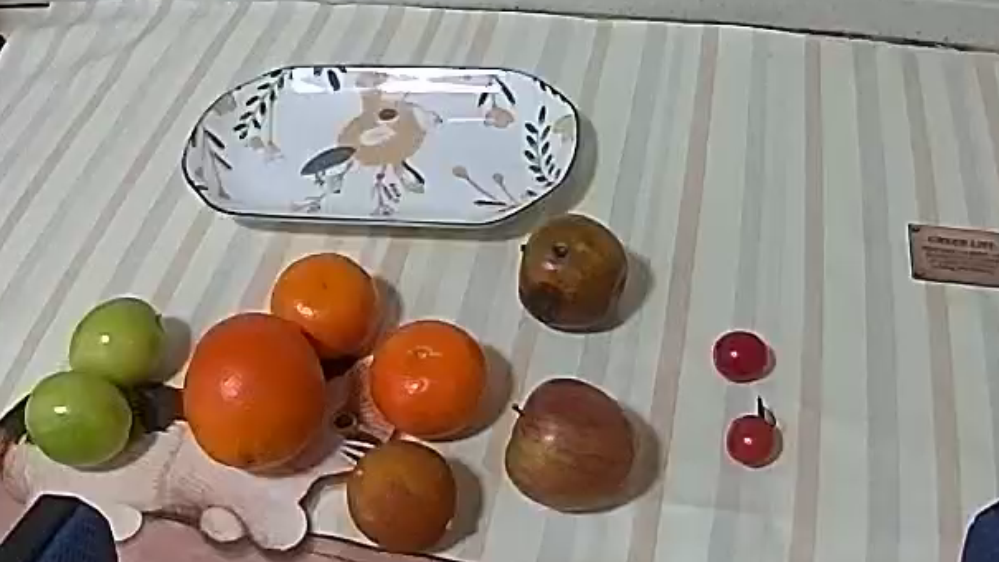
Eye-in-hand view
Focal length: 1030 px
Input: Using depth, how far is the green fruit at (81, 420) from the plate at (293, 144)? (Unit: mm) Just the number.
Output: 271
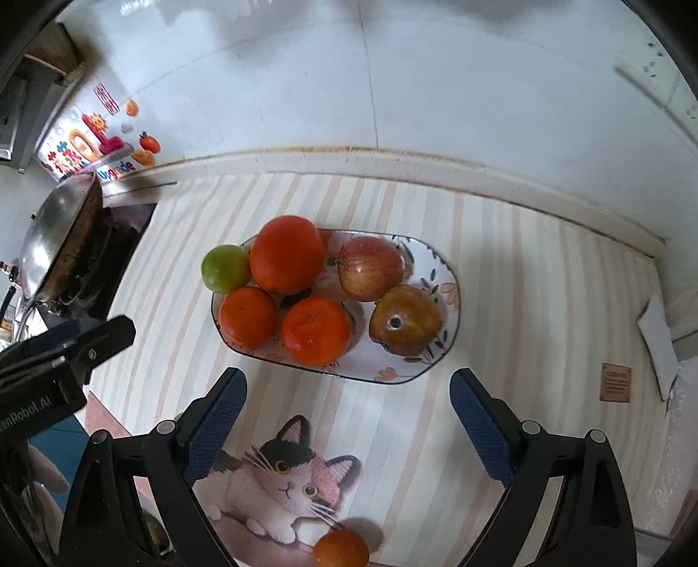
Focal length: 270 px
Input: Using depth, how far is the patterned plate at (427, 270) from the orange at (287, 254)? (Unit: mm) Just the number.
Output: 147
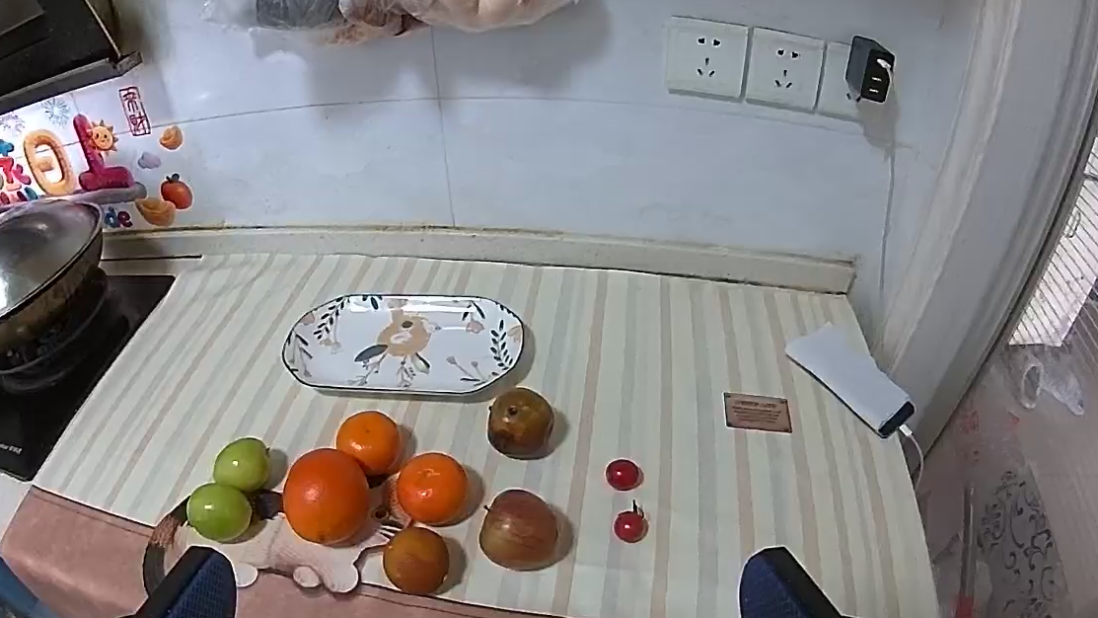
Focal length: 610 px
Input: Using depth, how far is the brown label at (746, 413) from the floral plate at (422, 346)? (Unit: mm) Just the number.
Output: 367
